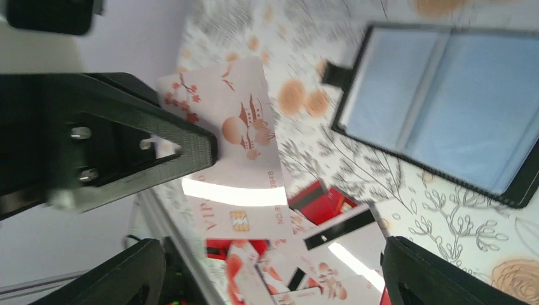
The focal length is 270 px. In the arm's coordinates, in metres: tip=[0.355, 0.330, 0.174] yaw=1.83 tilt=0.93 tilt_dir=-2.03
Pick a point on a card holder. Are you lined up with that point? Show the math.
Card holder: at (438, 105)
Spot straight below the gripper: (433, 213)
Gap right in the image ≈ 0.010 m
Gap up in the image ≈ 0.082 m
Image right, in the arm's axes = (cos(yaw), sin(yaw)) = (cos(1.83), sin(1.83)) = (-0.256, 0.967)
Image up, in the arm's axes = (-sin(yaw), cos(yaw)) = (-0.967, -0.256)
Move = gap right × image right + gap up × image up = 0.010 × (-0.256, 0.967) + 0.082 × (-0.967, -0.256) = (-0.082, -0.011) m
Target = tip + move = (0.355, 0.330) + (-0.082, -0.011) = (0.273, 0.319) m
Length of the move = √((-0.082)² + (-0.011)²) = 0.083 m
Lined up (within 0.02 m)? 0.083 ≥ 0.02, so no
